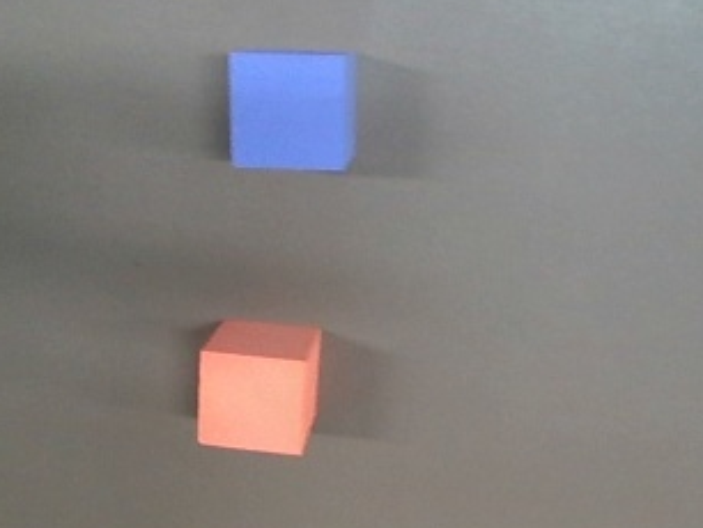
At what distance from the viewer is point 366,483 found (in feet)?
1.965

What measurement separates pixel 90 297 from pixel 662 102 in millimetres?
375

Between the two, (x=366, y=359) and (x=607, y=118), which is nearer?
(x=607, y=118)

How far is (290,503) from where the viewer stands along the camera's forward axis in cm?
60.9

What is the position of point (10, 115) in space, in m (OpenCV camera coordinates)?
(-0.208, -0.090, 0.558)

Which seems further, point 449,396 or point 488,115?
point 449,396

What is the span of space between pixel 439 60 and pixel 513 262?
13.0 centimetres

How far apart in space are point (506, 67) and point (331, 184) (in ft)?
0.409

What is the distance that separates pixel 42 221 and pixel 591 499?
1.317 feet

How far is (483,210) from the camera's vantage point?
540mm

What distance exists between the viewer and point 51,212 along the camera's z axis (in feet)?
1.874

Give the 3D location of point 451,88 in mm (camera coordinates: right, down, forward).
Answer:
(59, -102, 524)

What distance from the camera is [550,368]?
563 mm

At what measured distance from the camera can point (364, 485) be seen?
599 mm

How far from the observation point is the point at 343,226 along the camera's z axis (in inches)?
21.75

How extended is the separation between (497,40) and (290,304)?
0.205 meters

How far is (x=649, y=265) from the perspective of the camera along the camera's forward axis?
21.17 inches

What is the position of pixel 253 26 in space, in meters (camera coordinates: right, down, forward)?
(-0.056, -0.138, 0.527)

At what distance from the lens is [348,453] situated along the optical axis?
1.948 ft

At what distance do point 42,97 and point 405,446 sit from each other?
31.7cm
